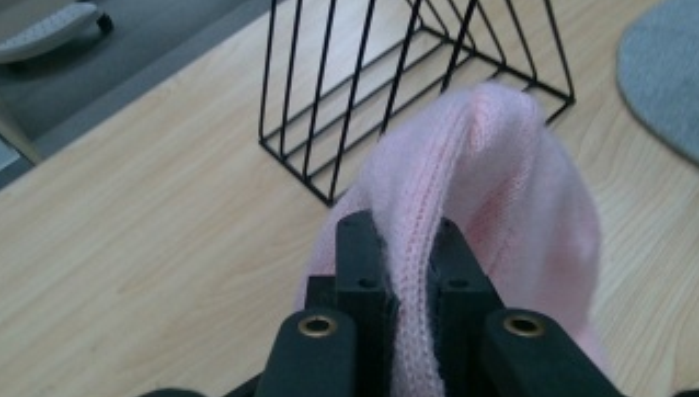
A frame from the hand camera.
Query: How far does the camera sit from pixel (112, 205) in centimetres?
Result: The camera is 38.3 centimetres from pixel (112, 205).
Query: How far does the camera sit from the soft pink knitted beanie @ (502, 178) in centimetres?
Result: The camera is 12.9 centimetres from the soft pink knitted beanie @ (502, 178).
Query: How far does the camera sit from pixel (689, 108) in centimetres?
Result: The camera is 33.6 centimetres from pixel (689, 108).
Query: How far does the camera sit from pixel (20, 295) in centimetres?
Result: The camera is 34.5 centimetres from pixel (20, 295).
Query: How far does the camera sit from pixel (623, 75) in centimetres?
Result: The camera is 36.3 centimetres from pixel (623, 75).
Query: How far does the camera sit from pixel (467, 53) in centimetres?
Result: The camera is 41.7 centimetres from pixel (467, 53).
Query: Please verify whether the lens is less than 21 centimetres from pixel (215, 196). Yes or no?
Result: no
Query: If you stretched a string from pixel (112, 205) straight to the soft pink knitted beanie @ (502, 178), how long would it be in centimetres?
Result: I get 34.5 centimetres.
